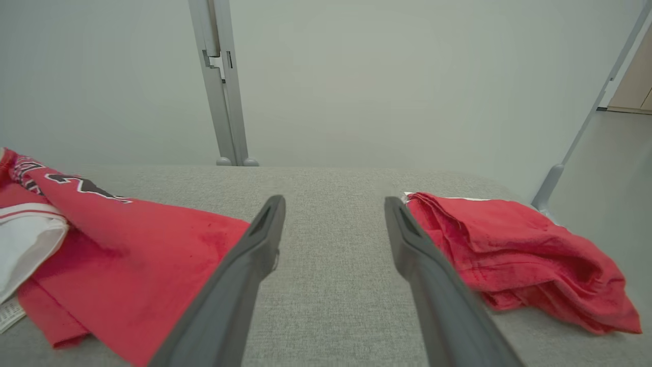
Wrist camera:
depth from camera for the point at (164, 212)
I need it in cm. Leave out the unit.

24.5

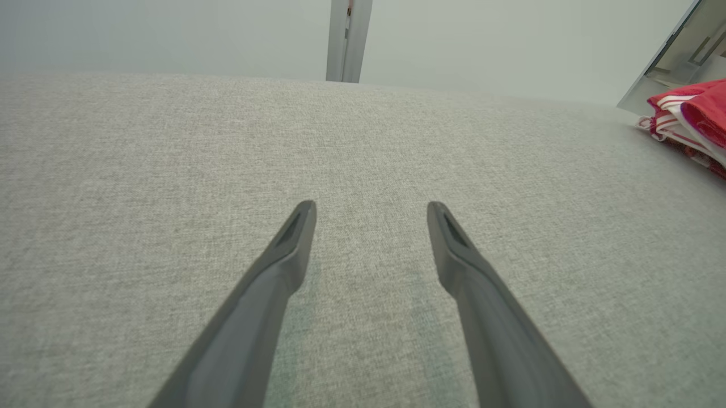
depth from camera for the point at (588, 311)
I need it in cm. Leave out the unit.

13.2

